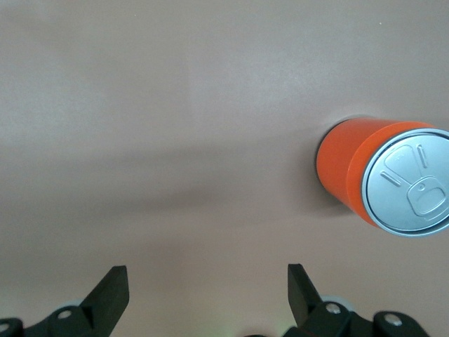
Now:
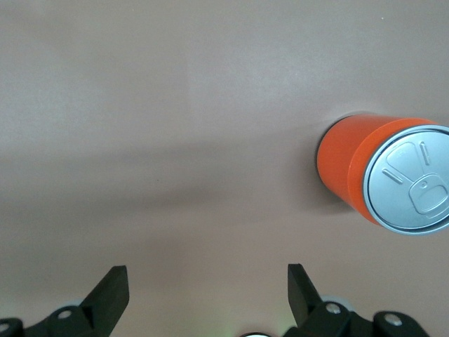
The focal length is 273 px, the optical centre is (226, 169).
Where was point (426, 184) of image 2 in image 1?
[423, 186]
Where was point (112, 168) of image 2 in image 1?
[114, 171]
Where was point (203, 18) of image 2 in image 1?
[204, 23]
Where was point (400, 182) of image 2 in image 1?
[399, 185]
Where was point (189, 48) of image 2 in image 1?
[190, 52]
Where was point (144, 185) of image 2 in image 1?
[145, 188]
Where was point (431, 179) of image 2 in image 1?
[428, 181]
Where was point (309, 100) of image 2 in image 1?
[309, 103]
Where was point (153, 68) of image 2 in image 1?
[154, 72]
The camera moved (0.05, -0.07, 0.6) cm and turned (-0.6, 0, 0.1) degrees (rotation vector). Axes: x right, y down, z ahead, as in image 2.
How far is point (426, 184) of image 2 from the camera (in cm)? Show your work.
Match in image 1: (423, 186)
Lens distortion: small
Without the rotation = (423, 186) rotated by (0.6, 0, -0.1) degrees = (423, 183)
Disparity in x = 423 − 426 = -3 px, too small to triangulate
Estimated depth ≈ 39.1 cm
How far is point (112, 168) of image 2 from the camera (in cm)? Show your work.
Match in image 1: (114, 171)
Lens distortion: small
Without the rotation = (114, 171) rotated by (0.6, 0, -0.1) degrees = (114, 168)
Disparity in x = 114 − 112 = 2 px, too small to triangulate
Estimated depth ≈ 61.1 cm
